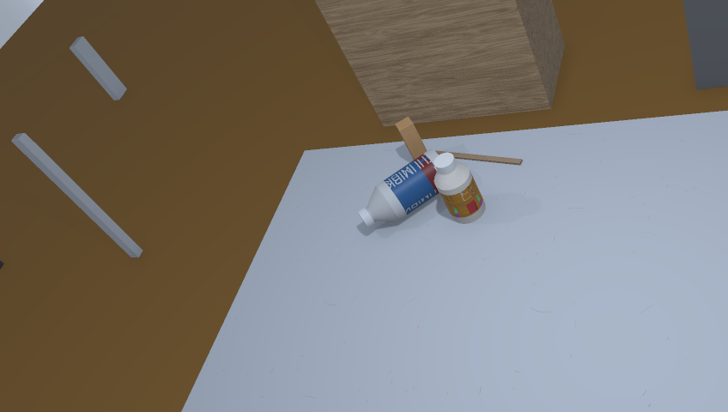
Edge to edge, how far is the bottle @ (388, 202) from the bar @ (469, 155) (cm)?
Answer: About 3.2 centimetres
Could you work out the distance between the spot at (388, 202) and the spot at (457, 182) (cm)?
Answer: About 12.5 centimetres
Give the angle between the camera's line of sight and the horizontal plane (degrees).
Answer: About 41°
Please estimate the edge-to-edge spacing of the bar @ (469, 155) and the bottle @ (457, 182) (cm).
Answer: About 7.2 centimetres
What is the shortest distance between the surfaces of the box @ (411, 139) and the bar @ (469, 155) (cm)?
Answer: About 0.6 centimetres
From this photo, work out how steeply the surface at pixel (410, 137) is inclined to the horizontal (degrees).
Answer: About 90°
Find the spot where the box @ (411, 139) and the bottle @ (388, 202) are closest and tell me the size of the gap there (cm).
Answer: About 2.8 centimetres
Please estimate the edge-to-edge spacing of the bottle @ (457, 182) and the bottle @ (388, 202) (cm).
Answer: About 2.1 centimetres
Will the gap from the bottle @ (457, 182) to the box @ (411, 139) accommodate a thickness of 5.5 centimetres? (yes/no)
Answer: Yes
